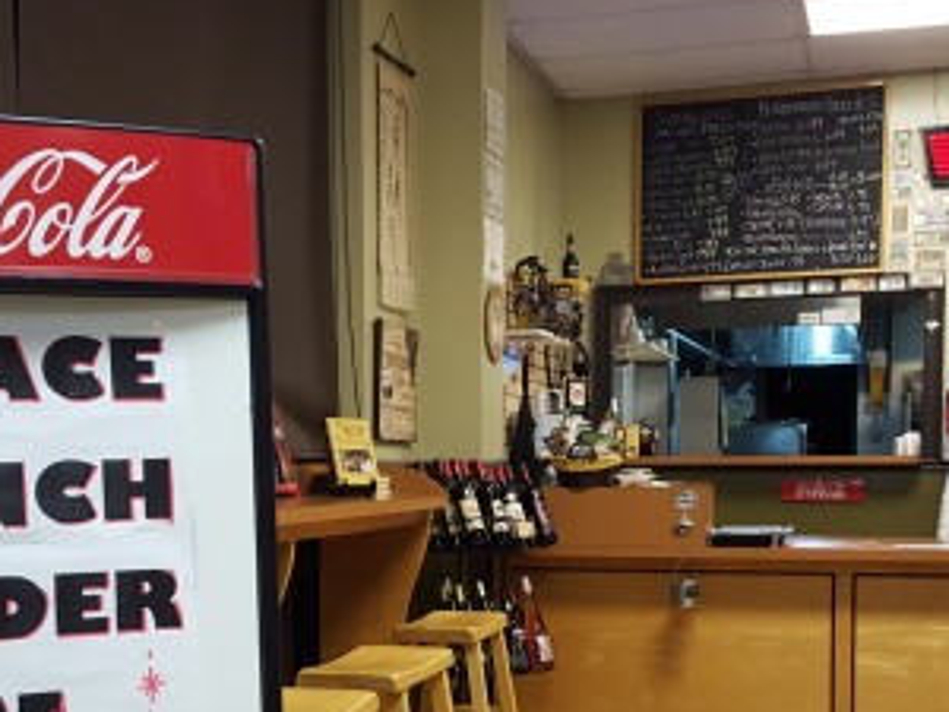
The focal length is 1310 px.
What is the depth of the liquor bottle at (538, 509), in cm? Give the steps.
Edge pixels: (528, 464), (545, 547)
Actual size ≈ 28.3 cm
Size in the image = √((545 − 528)² + (547 − 464)²) = 85 px
Distance = focal length × actual size / size in the image = 1310 × 28.3 / 85 = 436.2 cm
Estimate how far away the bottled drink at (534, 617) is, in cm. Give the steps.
Edge pixels: (526, 574), (544, 671)
Actual size ≈ 31.8 cm
Size in the image = √((544 − 526)² + (671 − 574)²) = 99 px
Distance = focal length × actual size / size in the image = 1310 × 31.8 / 99 = 420.8 cm
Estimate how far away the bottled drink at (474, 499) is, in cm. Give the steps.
Edge pixels: (463, 461), (477, 547)
Actual size ≈ 27.2 cm
Size in the image = √((477 − 463)² + (547 − 461)²) = 87 px
Distance = focal length × actual size / size in the image = 1310 × 27.2 / 87 = 409.6 cm
